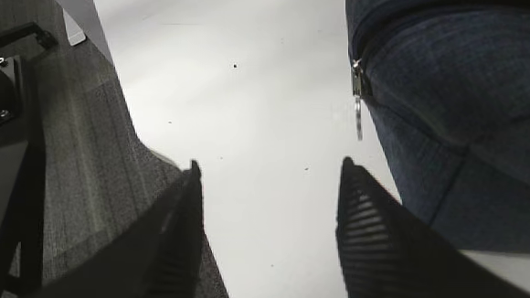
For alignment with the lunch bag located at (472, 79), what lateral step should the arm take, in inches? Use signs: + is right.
+2.8
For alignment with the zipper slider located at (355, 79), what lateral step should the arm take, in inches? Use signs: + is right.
+1.7
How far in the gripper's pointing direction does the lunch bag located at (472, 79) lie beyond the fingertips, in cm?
4.1
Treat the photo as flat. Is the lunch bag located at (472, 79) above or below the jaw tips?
above
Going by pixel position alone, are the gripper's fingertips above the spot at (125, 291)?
yes
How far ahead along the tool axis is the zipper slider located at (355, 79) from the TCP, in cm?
10.3
